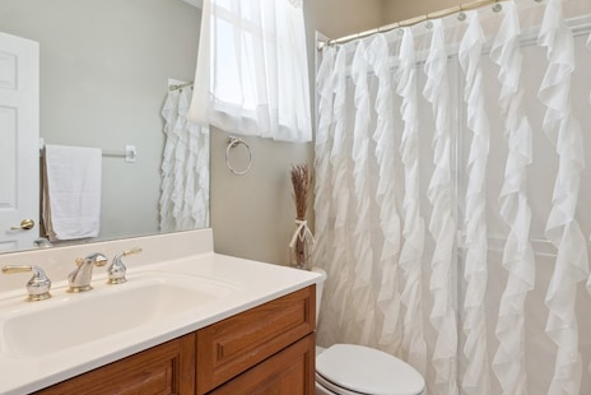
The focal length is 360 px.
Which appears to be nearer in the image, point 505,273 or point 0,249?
point 0,249

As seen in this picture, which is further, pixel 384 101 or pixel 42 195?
pixel 384 101

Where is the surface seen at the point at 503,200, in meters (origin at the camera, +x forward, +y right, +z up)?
(1.47, 0.86, -0.01)

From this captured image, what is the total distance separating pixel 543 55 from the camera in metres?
1.53

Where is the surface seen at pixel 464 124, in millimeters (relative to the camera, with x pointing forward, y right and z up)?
(1680, 790, 342)

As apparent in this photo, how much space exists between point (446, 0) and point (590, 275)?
2.04 m

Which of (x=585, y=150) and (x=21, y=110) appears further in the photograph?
(x=585, y=150)

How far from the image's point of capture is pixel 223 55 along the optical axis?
1.34 meters

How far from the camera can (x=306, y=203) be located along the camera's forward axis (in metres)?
1.80

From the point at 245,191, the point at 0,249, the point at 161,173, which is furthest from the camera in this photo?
the point at 245,191

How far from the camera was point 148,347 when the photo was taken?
677 mm

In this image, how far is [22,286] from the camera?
0.95m

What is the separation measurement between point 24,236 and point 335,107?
145 cm

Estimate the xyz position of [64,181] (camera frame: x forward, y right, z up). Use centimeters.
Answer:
(105, -68, 5)

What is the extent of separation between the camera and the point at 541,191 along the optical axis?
1.52 metres

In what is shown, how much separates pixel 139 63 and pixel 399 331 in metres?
1.63

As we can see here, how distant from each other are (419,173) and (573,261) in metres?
0.69

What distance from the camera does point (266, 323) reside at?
96cm

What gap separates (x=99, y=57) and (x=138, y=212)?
19.6 inches

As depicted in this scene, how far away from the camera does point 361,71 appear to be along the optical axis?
1.81m

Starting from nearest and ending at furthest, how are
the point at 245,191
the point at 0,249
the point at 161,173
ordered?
the point at 0,249, the point at 161,173, the point at 245,191

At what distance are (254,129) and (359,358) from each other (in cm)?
108

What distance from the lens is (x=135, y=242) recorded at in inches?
46.8
